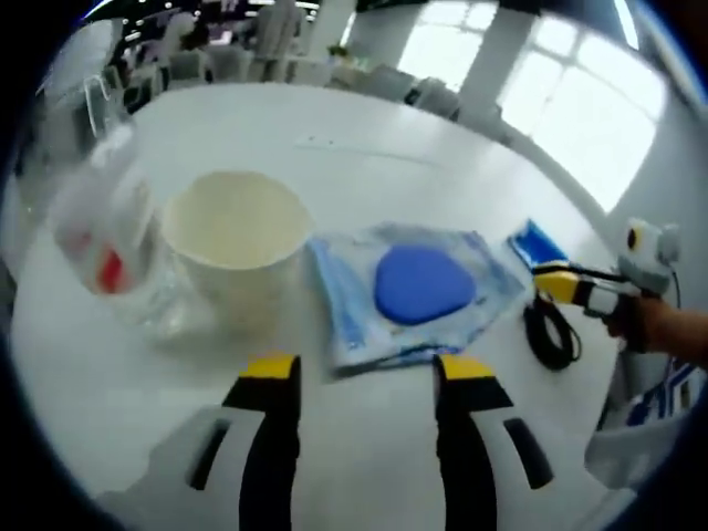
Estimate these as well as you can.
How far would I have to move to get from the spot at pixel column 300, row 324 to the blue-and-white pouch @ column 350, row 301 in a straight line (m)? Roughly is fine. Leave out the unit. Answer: 0.04
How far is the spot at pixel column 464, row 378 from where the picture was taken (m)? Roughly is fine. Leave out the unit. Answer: 0.09
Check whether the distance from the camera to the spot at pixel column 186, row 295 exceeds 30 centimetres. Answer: No
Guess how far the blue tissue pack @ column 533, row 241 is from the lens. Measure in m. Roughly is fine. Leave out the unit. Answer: 0.32
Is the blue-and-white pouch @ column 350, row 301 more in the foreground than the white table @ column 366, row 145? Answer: Yes
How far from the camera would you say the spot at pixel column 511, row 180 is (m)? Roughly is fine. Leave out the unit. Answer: 0.63
